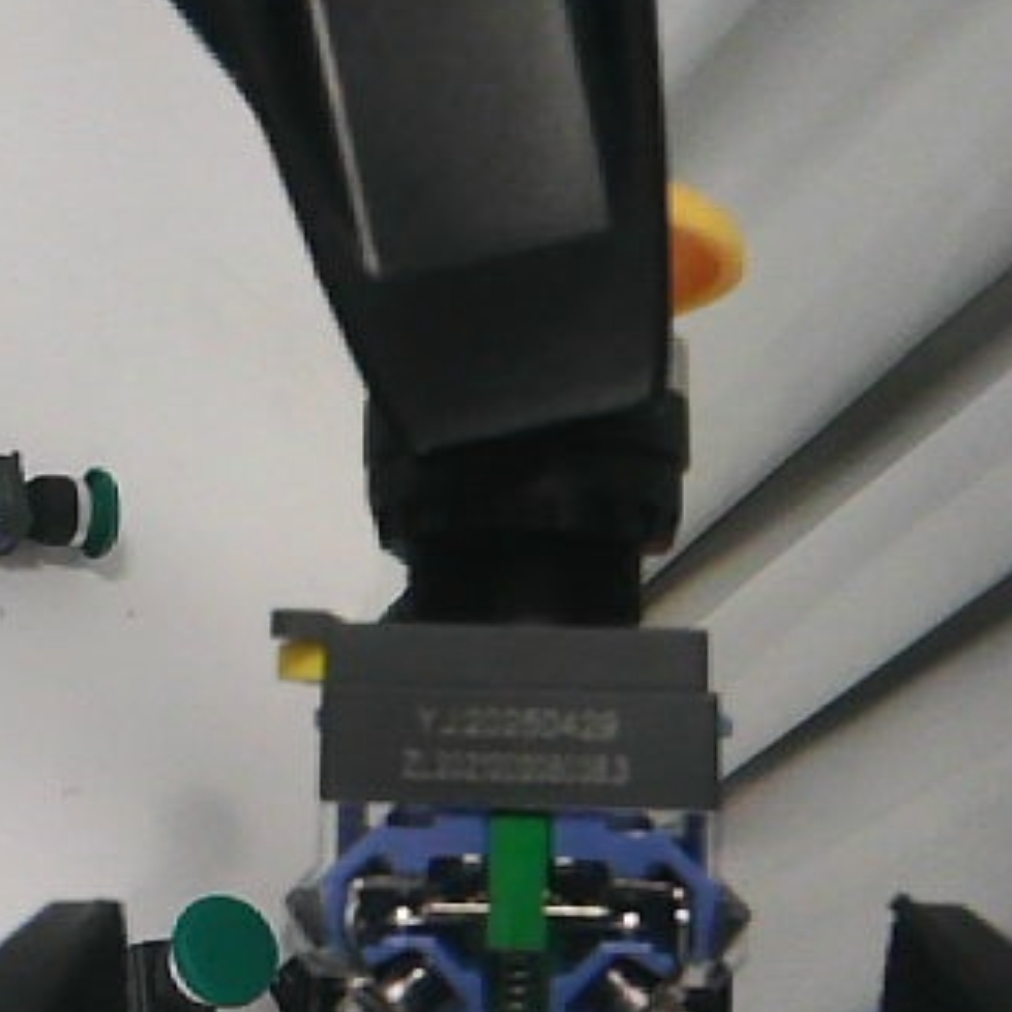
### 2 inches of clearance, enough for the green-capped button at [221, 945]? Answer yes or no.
yes

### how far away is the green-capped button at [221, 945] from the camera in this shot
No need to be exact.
21 inches

